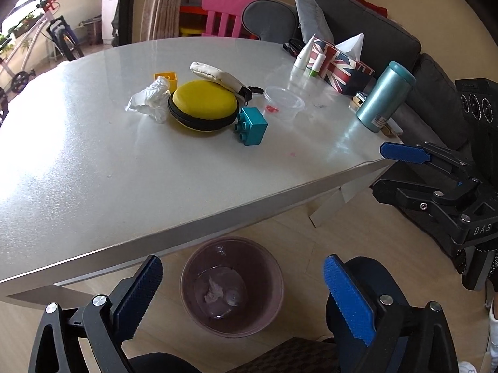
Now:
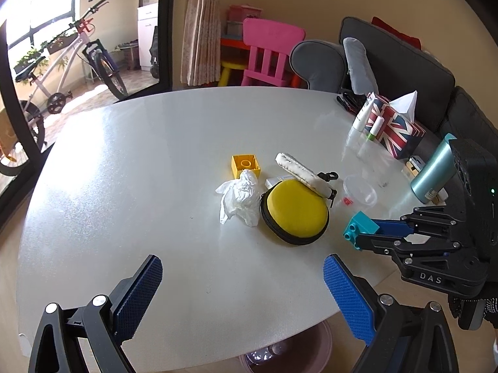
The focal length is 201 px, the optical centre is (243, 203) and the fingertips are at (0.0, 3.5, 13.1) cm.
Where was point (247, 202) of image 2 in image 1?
[154, 98]
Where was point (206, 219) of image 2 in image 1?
[122, 122]
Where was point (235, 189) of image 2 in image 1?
[147, 90]
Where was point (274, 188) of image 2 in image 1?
[182, 85]
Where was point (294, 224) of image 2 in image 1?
[197, 109]
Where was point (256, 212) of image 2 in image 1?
[165, 108]
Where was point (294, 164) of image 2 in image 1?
[203, 65]
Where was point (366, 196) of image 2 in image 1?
[293, 104]
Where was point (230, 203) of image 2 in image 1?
[141, 101]
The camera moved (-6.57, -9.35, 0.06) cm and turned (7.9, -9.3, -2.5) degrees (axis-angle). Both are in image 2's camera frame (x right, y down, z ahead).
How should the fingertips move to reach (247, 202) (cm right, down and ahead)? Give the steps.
Same point in image 1: (154, 98)
Lens distortion: too large to triangulate
Depth by eye ≈ 21.8 cm
Right of the camera = (x - centre x) × depth / focal length = (247 - 243) × 21.8 / 201 = 0.4 cm
Down from the camera = (y - centre y) × depth / focal length = (202 - 203) × 21.8 / 201 = -0.1 cm
Offset = (right, down, depth) - fingertips = (0.4, -0.1, 21.8) - (0.0, 3.5, 13.1) = (0.4, -3.6, 8.7) cm
Is that point where the fingertips would close? no
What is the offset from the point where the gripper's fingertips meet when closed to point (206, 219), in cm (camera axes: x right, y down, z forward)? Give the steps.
Same point in image 1: (122, 122)
Lens distortion: too large to triangulate
Depth by eye ≈ 23.0 cm
Right of the camera = (x - centre x) × depth / focal length = (206 - 243) × 23.0 / 201 = -4.2 cm
Down from the camera = (y - centre y) × depth / focal length = (219 - 203) × 23.0 / 201 = 1.8 cm
Offset = (right, down, depth) - fingertips = (-4.2, 1.8, 23.0) - (0.0, 3.5, 13.1) = (-4.2, -1.7, 9.9) cm
Is that point where the fingertips would close? no
